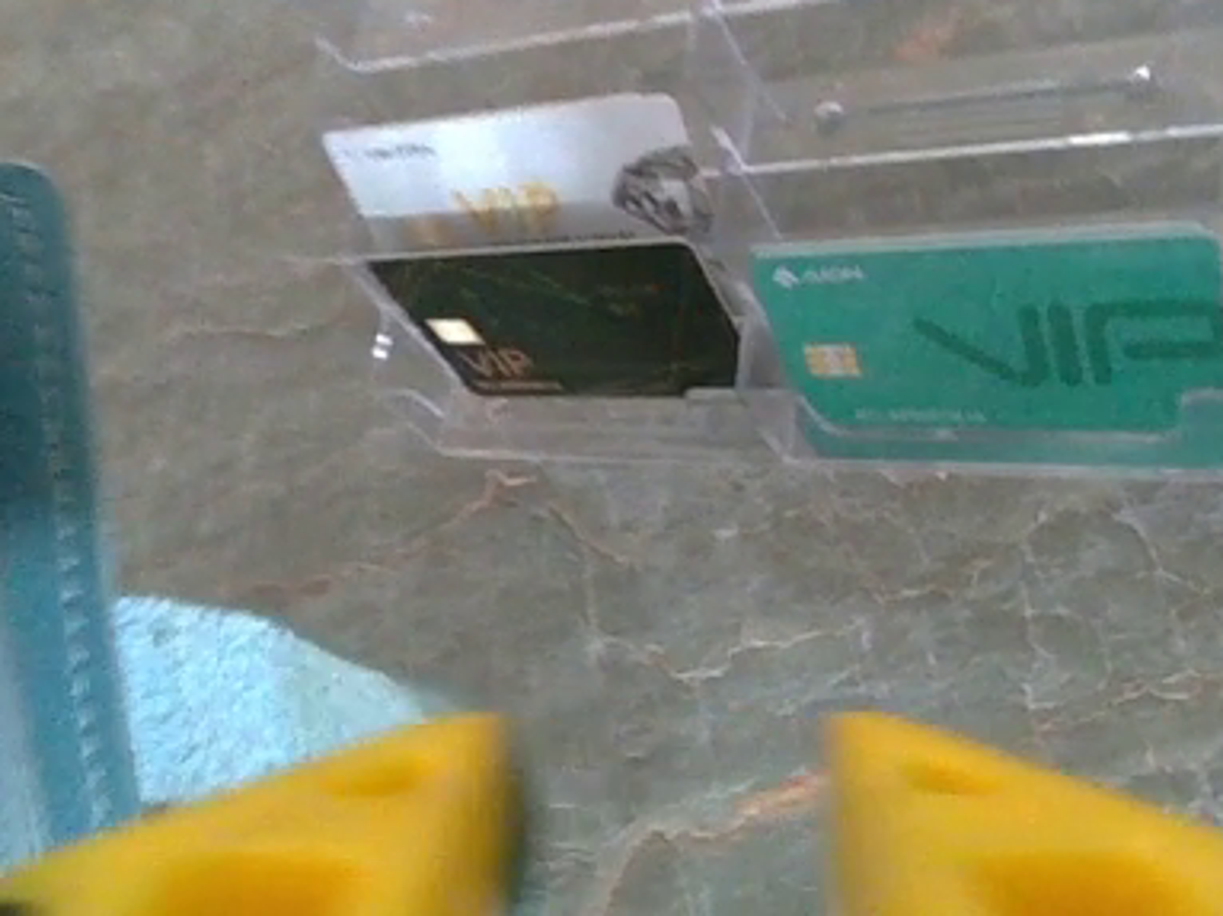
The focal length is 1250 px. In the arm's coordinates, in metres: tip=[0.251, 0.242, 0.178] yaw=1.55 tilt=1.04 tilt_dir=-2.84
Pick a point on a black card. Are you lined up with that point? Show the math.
Black card: pixel (557, 327)
Where the gripper would land if it went straight down: (1104, 897)
Error right in the picture ~ -0.097 m
Error up in the picture ~ 0.121 m
Picture right, in the arm's axes = (cos(yaw), sin(yaw)) = (cos(1.55), sin(1.55)) = (0.021, 1.000)
Picture up, in the arm's axes = (-sin(yaw), cos(yaw)) = (-1.000, 0.021)
Move = error right * picture right + error up * picture up = -0.097 * (0.021, 1.000) + 0.121 * (-1.000, 0.021) = (-0.123, -0.094) m
New position = tip + move = (0.251, 0.242) + (-0.123, -0.094) = (0.128, 0.148) m
Length of the move = sqrt((-0.123)**2 + (-0.094)**2) = 0.155 m
Lined up (within 0.02 m)? 0.155 >= 0.02, so no
